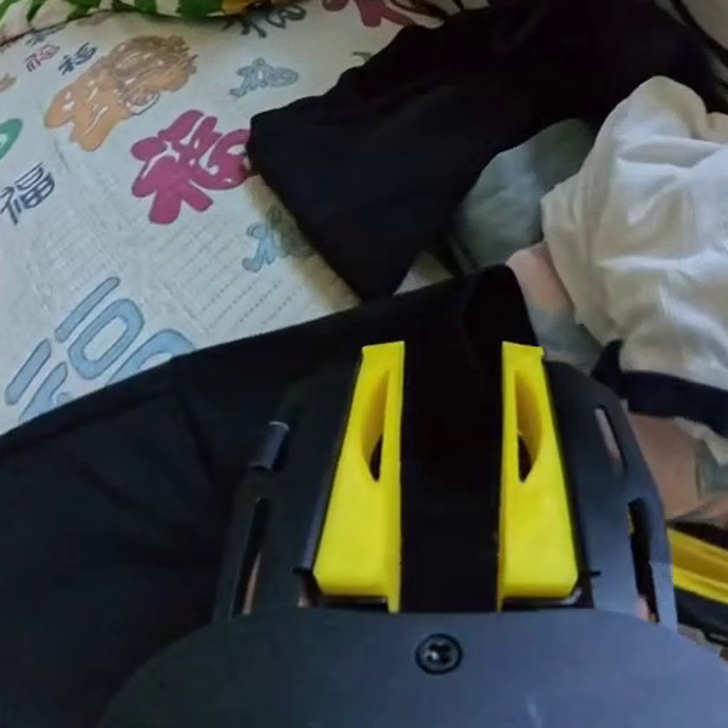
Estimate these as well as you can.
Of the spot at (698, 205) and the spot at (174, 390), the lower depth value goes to the spot at (698, 205).
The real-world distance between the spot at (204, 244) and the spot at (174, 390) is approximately 11.4 cm.
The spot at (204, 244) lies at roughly 29.7 cm from the camera.
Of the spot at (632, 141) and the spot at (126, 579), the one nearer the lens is the spot at (632, 141).
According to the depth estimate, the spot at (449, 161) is 25.5 cm from the camera.
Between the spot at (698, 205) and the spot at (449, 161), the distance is 17.0 cm.
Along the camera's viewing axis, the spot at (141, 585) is 22.4 cm out.
